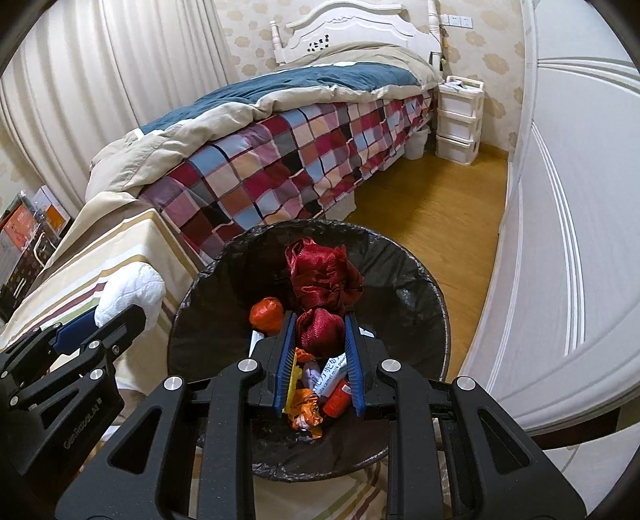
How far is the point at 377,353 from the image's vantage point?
0.275 ft

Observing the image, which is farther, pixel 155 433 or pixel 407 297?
pixel 407 297

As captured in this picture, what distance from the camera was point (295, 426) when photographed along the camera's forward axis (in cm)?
23.1

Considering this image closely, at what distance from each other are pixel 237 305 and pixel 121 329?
0.203 metres

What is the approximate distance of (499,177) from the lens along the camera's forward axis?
1.224 meters

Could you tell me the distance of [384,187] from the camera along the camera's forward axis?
1272 millimetres

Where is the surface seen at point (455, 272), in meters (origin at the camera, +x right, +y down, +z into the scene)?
(0.516, 0.054, 0.851)

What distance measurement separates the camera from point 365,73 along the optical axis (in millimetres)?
759

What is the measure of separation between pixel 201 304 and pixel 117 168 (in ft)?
1.187

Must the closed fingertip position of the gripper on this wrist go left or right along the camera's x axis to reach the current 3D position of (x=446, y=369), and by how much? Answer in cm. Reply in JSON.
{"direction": "right", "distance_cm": 9.1}

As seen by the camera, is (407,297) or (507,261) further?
(507,261)

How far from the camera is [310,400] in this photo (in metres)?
0.246

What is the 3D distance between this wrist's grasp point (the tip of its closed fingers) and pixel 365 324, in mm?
152

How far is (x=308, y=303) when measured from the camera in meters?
0.115

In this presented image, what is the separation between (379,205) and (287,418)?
108.8cm

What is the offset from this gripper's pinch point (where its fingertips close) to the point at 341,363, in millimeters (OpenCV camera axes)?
(21, 79, 123)

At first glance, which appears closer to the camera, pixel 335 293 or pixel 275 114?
pixel 335 293

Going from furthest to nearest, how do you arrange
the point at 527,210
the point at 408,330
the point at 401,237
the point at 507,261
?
the point at 401,237 > the point at 507,261 > the point at 527,210 > the point at 408,330

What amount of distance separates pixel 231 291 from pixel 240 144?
35.1cm

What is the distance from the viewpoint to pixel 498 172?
1.257 m

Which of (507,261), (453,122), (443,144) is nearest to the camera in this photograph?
(507,261)

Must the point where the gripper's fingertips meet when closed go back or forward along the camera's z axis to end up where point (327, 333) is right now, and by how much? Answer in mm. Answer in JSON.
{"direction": "back", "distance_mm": 24}

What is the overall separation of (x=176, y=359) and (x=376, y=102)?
100.2 centimetres

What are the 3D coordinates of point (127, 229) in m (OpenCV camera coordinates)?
(-0.247, -0.036, 0.243)

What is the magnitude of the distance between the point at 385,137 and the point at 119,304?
41.44 inches

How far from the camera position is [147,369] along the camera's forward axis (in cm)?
13.7

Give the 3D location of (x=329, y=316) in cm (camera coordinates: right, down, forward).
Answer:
(0.4, 2.6, 10.9)
